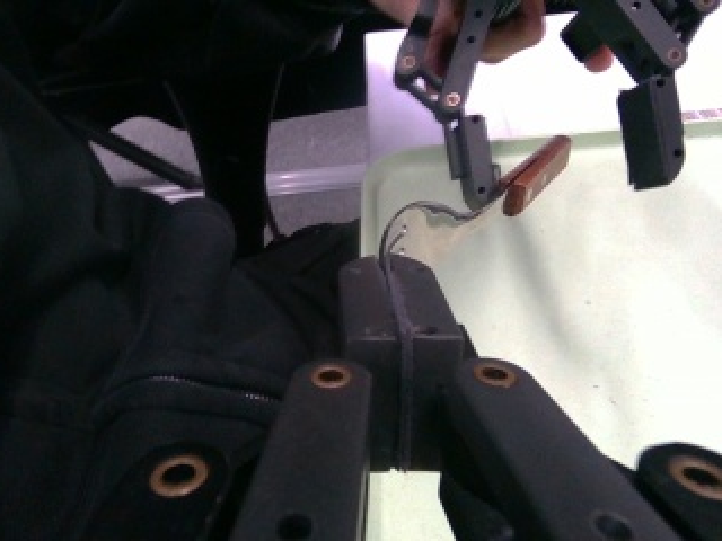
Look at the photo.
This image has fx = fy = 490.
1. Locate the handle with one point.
column 538, row 174
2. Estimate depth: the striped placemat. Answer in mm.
I can't find the striped placemat in this picture.
